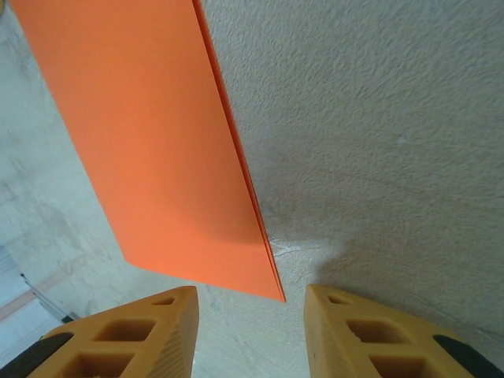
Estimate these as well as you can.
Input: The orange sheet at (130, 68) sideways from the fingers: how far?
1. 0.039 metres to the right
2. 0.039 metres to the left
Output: 2
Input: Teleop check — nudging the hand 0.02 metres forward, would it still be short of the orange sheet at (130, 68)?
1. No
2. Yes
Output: 2
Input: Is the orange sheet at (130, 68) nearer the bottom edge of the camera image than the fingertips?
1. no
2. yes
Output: 1
